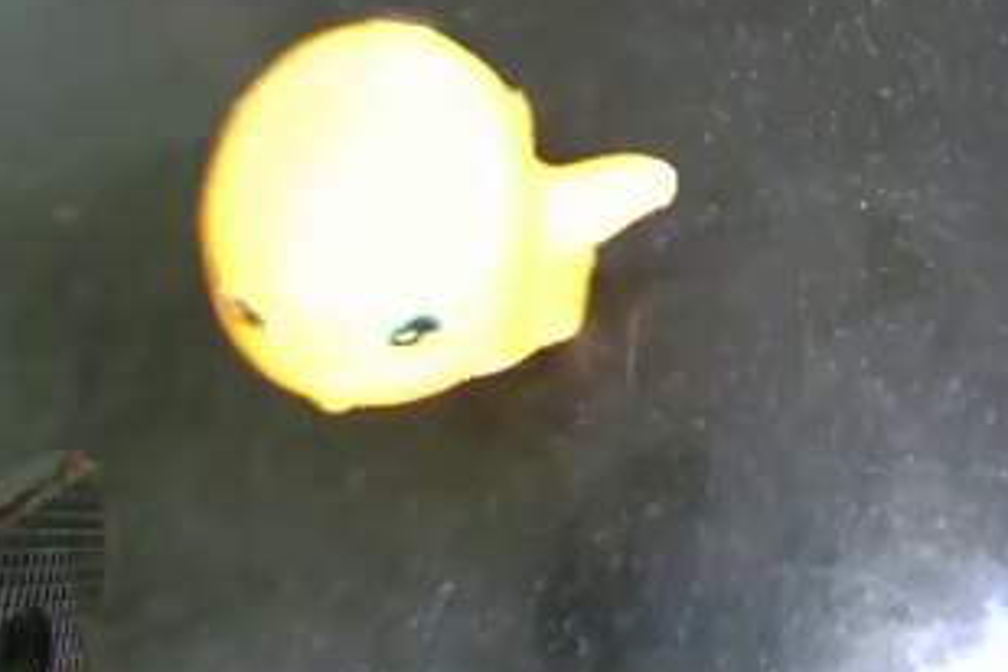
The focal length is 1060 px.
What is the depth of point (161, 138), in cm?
32.9
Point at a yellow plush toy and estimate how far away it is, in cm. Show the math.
Position in the image: (396, 233)
Opposite edges: (310, 398), (496, 76)
Apparent size = √((496 − 310)² + (398 − 76)²) = 372 px
Physical size ≈ 6.5 cm
Depth = focal length × physical size ÷ apparent size = 1060 × 6.5 ÷ 372 = 18.5 cm
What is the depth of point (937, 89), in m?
0.305
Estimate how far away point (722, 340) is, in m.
0.292
